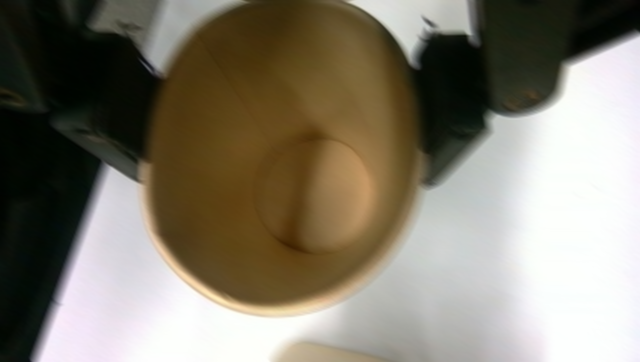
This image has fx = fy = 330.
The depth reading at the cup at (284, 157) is 156 mm.
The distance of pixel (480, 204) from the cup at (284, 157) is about 215 mm.
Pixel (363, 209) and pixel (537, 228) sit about 227 mm from each other.
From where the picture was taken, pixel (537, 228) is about 288 mm away.
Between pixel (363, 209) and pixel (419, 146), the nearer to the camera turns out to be pixel (419, 146).
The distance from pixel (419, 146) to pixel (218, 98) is 60 mm.
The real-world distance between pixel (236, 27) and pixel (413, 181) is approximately 59 mm.
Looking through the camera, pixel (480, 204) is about 294 mm away.
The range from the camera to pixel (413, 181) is 74 mm.
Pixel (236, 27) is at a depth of 84 mm.
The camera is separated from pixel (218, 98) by 97 mm.
